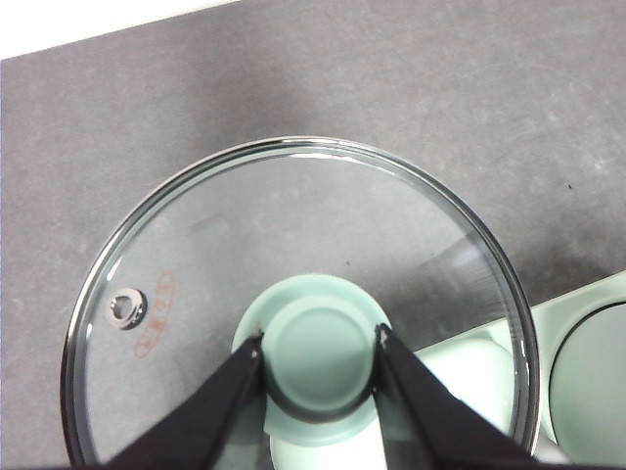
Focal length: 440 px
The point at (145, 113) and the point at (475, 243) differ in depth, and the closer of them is the point at (475, 243).
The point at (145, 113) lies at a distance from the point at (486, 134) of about 32 cm.
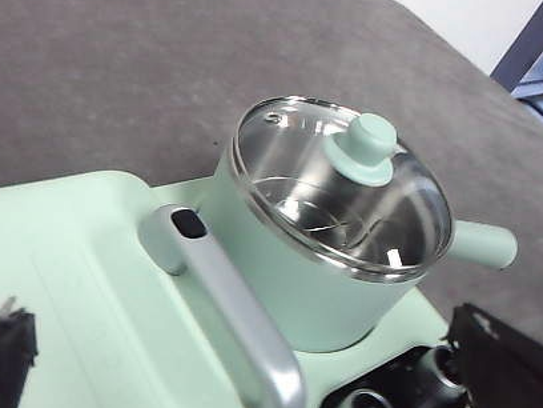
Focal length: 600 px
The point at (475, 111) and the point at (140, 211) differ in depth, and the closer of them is the point at (140, 211).
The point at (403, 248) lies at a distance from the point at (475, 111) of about 58 cm.
